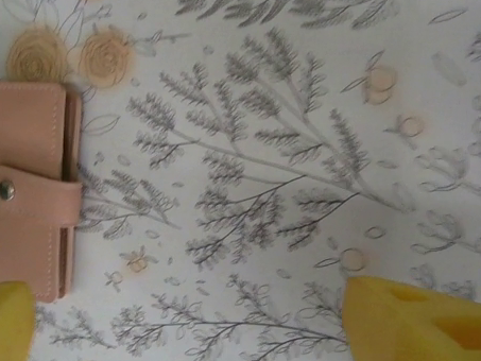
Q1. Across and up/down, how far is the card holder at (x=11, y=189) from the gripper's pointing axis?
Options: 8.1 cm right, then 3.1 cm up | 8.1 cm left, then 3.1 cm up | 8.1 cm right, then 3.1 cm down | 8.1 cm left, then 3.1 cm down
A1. 8.1 cm left, then 3.1 cm down

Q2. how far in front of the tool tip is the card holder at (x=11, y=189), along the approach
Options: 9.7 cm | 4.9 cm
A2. 9.7 cm

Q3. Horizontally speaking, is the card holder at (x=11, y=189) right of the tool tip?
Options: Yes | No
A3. No

